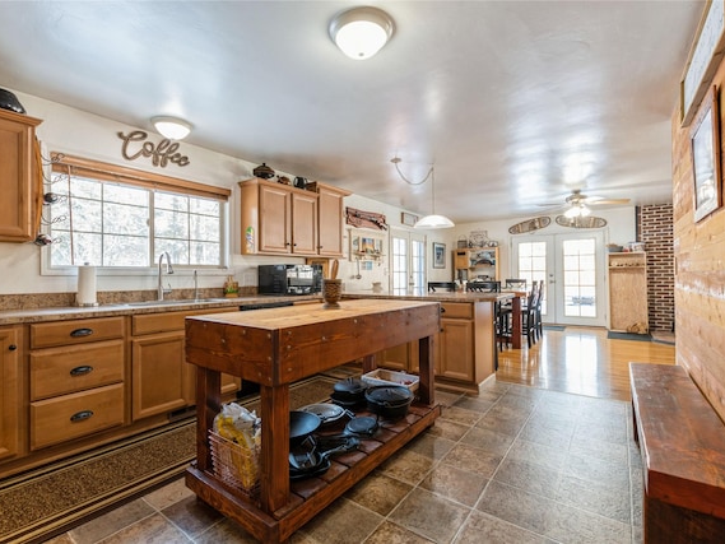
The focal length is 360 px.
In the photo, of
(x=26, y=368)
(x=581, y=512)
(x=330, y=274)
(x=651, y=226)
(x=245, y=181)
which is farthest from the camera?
(x=651, y=226)

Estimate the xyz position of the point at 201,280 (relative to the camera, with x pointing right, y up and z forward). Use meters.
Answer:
(-1.62, -0.09, 3.59)

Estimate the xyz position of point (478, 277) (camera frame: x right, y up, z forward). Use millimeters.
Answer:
(2707, -117, 8486)

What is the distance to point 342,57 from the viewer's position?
2150 millimetres

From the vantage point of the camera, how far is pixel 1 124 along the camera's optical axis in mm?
2174

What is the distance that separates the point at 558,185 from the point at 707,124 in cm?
378

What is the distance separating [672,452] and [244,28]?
2.61m

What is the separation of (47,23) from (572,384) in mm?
4729

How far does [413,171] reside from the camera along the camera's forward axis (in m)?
4.48

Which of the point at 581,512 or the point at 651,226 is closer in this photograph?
the point at 581,512

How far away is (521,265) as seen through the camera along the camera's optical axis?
26.2 feet

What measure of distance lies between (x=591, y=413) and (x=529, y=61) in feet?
8.52

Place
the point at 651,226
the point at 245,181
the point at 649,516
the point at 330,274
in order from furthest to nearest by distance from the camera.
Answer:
the point at 651,226 → the point at 330,274 → the point at 245,181 → the point at 649,516

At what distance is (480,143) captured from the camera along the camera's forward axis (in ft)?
11.6

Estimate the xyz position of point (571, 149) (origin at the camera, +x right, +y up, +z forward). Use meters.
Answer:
(2.14, 1.26, 3.74)

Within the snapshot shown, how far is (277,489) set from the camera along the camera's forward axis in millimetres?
1466

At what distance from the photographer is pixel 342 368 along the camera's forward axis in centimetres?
418

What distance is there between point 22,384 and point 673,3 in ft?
12.9

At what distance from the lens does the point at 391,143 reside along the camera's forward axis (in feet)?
11.6

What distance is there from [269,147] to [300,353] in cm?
274

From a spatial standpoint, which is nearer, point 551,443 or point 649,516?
point 649,516

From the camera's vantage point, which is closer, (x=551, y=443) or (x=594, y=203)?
(x=551, y=443)

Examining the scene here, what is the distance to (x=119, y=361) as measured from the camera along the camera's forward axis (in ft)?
7.91
